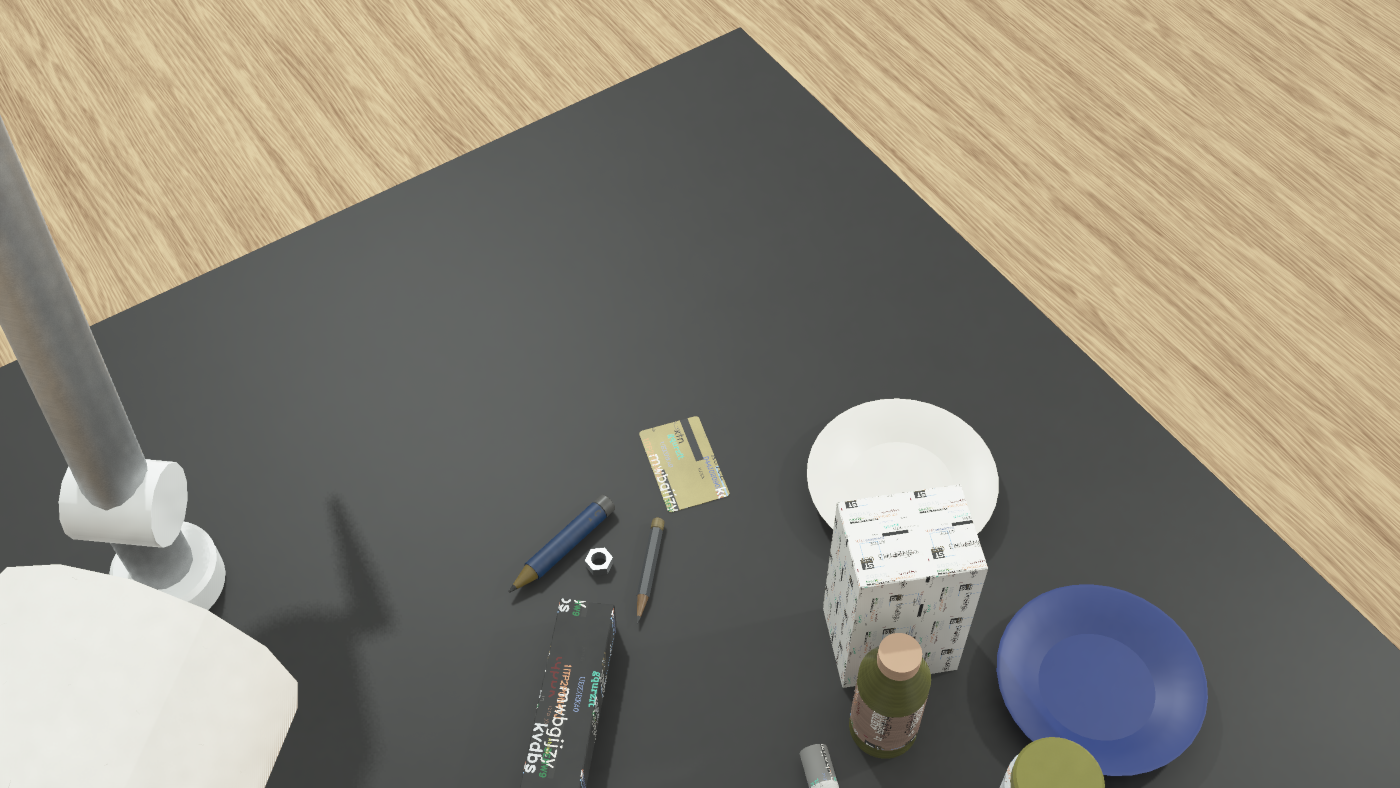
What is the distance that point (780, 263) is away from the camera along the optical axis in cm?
139.9

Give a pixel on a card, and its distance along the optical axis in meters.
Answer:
(683, 464), 1.265 meters

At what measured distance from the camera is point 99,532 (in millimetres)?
1076

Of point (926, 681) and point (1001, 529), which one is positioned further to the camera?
point (1001, 529)

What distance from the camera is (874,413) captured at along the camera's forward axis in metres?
1.277

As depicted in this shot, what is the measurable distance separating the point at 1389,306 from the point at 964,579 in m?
1.748

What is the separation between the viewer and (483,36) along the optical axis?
287.3 cm

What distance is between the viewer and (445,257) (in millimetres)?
1404

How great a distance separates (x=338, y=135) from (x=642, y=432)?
1633 mm

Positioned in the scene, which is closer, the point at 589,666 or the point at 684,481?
the point at 589,666

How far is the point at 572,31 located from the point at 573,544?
73.57 inches

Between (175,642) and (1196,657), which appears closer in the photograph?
(175,642)

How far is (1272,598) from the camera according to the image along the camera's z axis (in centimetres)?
118.9

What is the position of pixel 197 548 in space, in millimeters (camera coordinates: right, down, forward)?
(-396, 122, 1179)

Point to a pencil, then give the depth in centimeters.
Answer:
(649, 565), 119.7 centimeters

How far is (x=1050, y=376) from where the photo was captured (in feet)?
4.330

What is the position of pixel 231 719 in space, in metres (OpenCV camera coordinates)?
(-0.143, 0.099, 0.455)

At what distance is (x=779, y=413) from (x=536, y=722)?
358mm

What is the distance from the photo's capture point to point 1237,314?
96.89 inches
